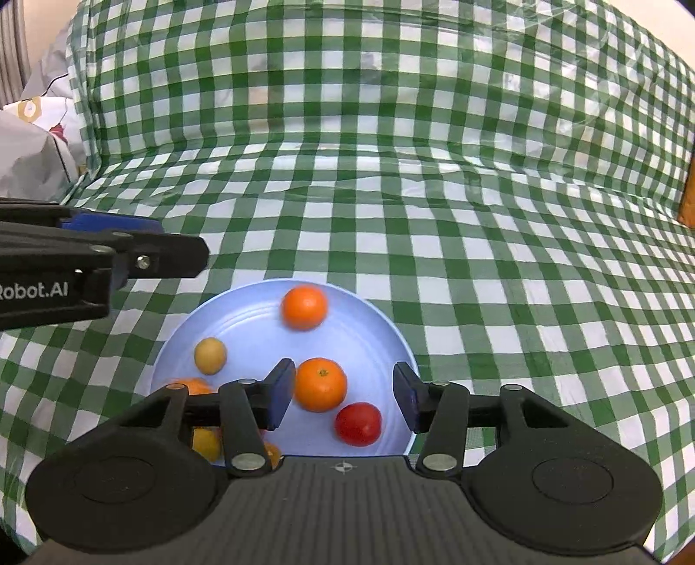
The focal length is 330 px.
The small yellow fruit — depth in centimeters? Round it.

23cm

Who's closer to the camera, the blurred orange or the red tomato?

the red tomato

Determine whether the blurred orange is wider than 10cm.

no

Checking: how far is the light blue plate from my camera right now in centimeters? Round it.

26cm

